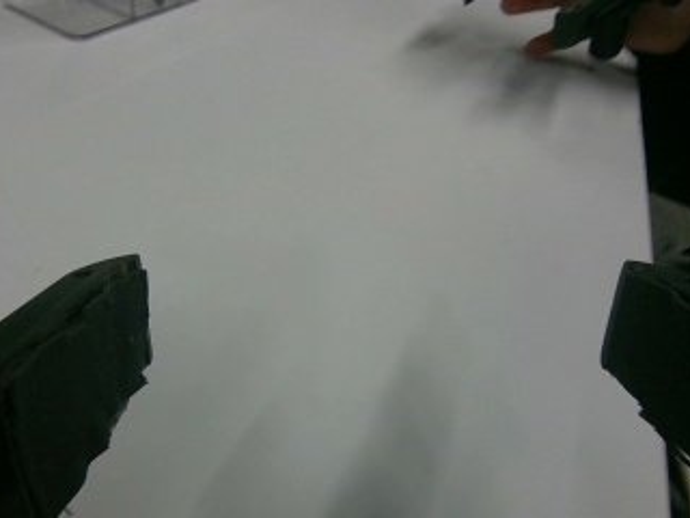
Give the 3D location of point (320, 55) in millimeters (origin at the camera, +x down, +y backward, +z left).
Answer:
(-132, -301, 16)

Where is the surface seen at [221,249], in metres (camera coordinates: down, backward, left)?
(-0.004, -0.173, 0.046)

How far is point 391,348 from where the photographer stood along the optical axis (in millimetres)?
161

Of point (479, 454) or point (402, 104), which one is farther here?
point (402, 104)

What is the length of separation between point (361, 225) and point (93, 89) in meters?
0.147

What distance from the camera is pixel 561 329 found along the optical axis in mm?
187

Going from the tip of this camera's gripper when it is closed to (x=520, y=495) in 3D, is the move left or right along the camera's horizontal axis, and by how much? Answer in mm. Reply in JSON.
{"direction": "right", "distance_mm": 44}

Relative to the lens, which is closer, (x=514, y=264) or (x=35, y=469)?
(x=35, y=469)

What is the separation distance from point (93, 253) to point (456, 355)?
0.131 metres

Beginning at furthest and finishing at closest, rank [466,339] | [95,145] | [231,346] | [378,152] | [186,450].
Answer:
[378,152] > [95,145] > [466,339] > [231,346] > [186,450]

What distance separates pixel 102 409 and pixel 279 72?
0.244m

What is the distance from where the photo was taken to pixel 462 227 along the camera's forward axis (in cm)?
21.6

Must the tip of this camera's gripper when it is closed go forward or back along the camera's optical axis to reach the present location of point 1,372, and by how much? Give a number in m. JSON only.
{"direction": "back", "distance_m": 0.061}

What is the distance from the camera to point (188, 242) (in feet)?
0.561

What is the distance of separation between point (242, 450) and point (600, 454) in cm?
11.5

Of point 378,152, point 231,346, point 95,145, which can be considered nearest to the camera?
point 231,346

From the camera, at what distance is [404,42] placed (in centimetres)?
34.8

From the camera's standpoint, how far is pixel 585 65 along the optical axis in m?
0.404

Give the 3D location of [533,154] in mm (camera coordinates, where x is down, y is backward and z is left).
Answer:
(-62, -279, -112)

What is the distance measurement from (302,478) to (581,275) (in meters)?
0.156

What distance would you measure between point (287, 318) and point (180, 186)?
7.6cm

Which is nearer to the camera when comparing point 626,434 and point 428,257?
point 626,434

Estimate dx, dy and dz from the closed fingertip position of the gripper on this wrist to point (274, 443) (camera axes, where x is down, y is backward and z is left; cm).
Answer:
(4.5, -1.7, 2.7)

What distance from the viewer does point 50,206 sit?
16.7 centimetres

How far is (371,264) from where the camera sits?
18.6 centimetres

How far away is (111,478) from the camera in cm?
11.4

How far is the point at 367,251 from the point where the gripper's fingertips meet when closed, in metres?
0.078
